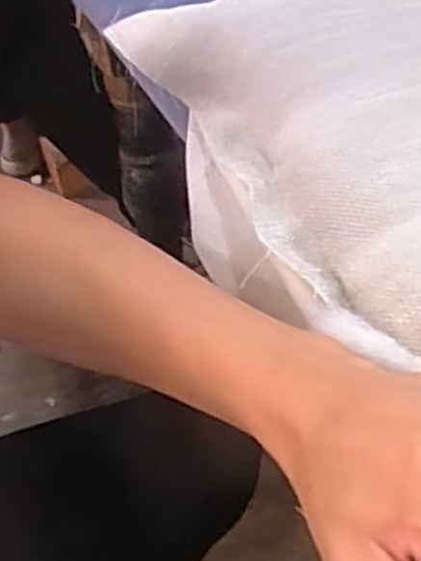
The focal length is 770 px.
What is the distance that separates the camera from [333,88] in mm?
402

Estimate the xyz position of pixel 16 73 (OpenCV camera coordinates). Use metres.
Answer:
(-0.211, -0.227, 0.823)

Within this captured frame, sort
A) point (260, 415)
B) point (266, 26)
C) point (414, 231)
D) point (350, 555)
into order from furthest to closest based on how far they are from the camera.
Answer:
1. point (266, 26)
2. point (414, 231)
3. point (260, 415)
4. point (350, 555)

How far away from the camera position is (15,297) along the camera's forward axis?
0.389 metres

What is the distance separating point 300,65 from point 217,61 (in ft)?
0.190

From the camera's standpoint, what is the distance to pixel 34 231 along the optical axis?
15.57 inches

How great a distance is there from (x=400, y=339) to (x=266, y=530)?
0.825 metres

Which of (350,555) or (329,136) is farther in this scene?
(329,136)

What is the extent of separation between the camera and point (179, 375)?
1.086 feet

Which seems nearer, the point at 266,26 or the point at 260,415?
the point at 260,415

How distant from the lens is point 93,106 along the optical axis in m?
0.841

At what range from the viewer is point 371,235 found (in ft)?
1.168

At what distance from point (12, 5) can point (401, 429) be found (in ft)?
2.204

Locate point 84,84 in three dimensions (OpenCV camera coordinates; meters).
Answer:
(-0.136, -0.212, 0.815)

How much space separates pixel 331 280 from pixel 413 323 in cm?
5.9

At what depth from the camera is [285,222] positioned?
1.281 ft

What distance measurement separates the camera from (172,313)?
13.40 inches

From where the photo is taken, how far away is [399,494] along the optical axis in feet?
0.753

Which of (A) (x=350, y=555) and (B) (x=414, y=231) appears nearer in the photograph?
(A) (x=350, y=555)

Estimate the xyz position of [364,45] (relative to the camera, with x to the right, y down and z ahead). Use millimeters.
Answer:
(86, -132, 419)

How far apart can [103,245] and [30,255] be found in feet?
0.125

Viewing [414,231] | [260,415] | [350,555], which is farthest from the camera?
[414,231]

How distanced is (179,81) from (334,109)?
11.6 centimetres
